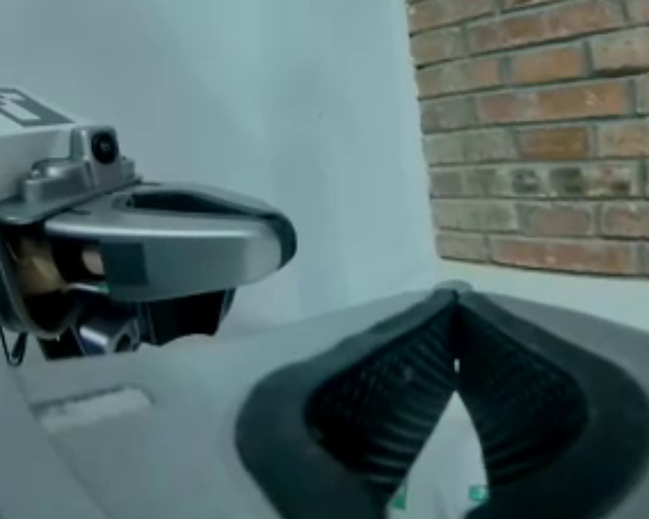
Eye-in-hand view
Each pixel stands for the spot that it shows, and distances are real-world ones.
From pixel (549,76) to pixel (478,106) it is thirteen centimetres.
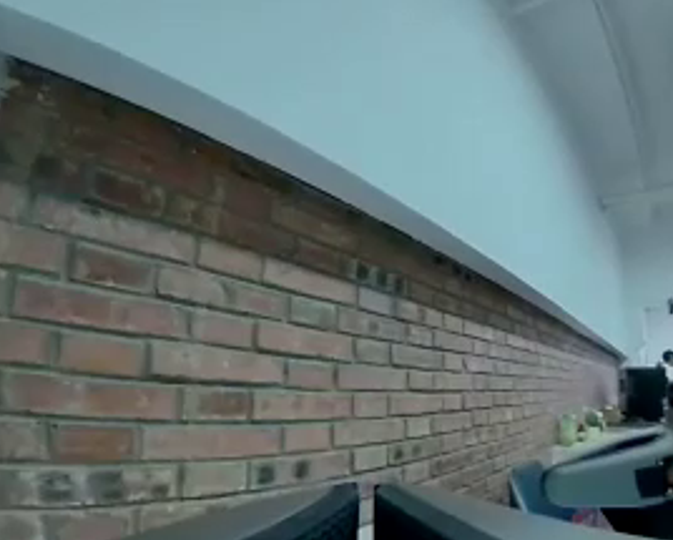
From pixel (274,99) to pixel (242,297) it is thirty-two centimetres.
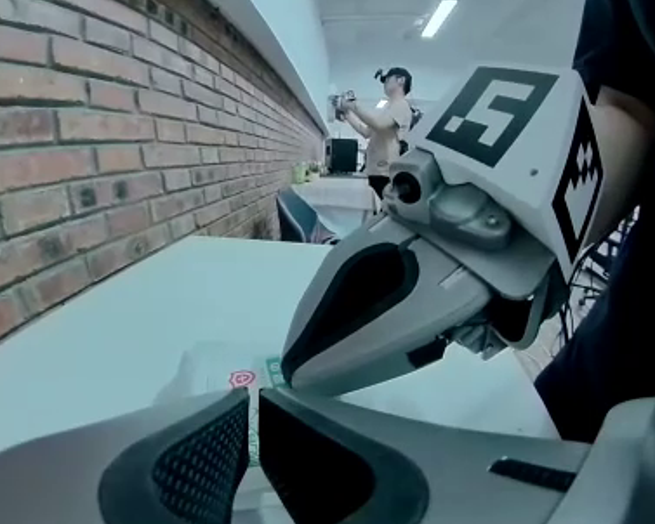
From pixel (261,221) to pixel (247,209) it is twenty-three centimetres.
